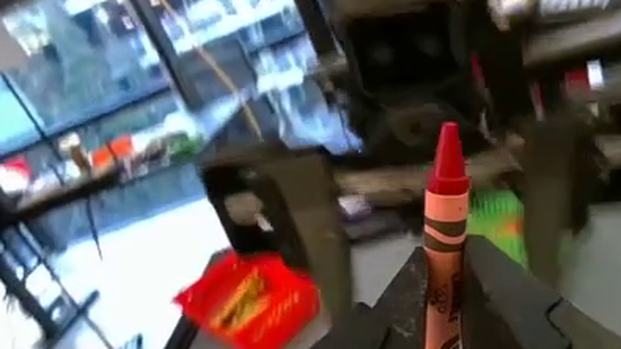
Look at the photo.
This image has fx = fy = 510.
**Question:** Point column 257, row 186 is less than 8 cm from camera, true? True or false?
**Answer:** False

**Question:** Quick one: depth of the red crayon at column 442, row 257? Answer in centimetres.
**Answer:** The depth is 9.2 cm.

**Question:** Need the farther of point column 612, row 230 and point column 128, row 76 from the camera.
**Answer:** I think point column 128, row 76.

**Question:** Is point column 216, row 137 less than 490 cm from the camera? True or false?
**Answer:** True

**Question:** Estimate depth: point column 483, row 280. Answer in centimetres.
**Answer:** Around 7.9 cm.

